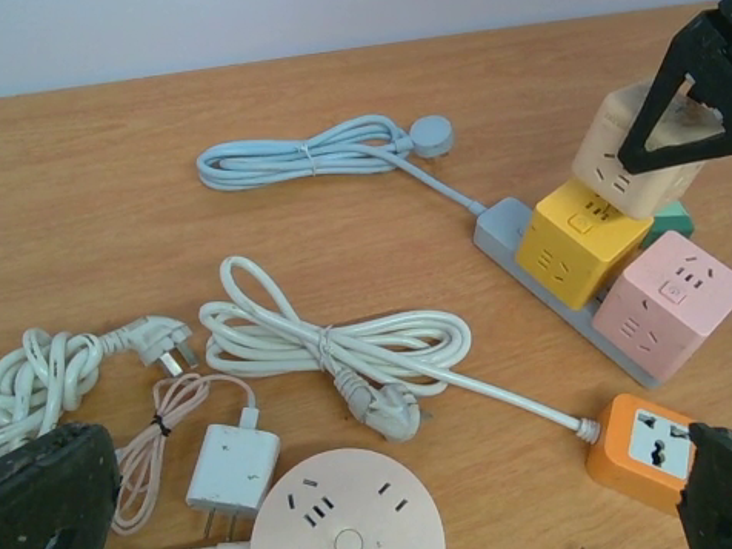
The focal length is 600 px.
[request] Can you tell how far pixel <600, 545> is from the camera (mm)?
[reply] 345
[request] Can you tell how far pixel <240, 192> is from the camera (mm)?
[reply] 496
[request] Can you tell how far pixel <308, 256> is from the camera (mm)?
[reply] 461
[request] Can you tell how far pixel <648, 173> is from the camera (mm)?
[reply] 320
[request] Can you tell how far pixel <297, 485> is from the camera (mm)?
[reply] 332
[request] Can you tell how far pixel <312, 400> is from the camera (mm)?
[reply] 391
